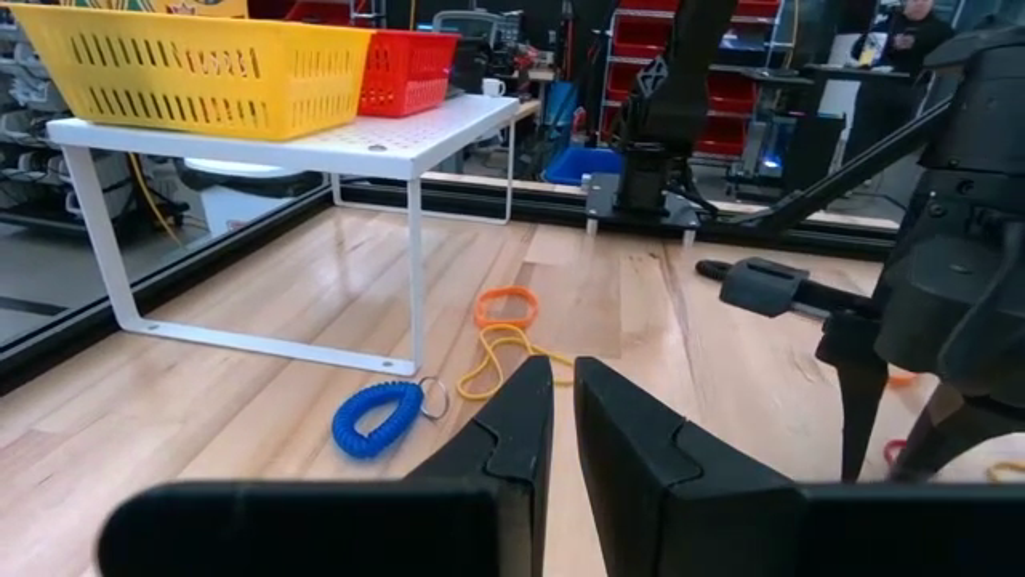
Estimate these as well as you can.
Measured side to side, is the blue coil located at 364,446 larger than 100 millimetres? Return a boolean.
false
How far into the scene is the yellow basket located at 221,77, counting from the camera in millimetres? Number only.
252
